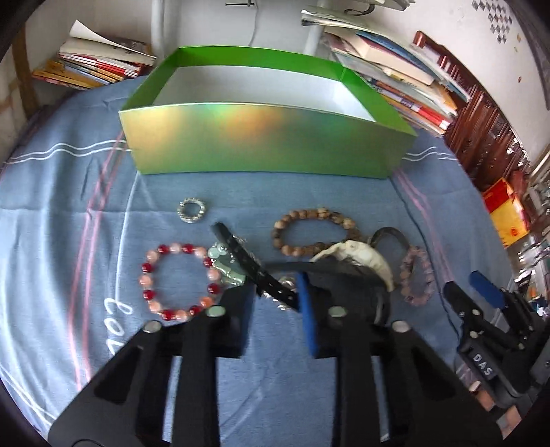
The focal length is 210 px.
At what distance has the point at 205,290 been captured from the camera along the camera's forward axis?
0.133 m

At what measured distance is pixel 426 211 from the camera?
0.697 ft

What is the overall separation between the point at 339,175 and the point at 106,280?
24.1 centimetres

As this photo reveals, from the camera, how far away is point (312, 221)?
18.0 cm

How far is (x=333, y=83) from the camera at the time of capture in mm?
299

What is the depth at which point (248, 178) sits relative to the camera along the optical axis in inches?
7.55

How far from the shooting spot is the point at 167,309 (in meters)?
0.118

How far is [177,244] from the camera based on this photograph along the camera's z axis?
0.143 m

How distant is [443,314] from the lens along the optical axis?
0.488ft

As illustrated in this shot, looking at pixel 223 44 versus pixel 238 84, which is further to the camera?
pixel 223 44

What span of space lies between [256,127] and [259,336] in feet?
0.491

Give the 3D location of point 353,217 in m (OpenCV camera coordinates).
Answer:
(0.075, -0.001, 0.192)

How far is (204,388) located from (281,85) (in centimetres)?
35.7

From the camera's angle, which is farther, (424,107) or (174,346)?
(424,107)

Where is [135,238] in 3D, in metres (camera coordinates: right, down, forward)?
(-0.110, 0.016, 0.141)

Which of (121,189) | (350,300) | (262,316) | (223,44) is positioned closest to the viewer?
(350,300)

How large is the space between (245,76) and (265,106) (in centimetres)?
19.5

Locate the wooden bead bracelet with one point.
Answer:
(285,220)
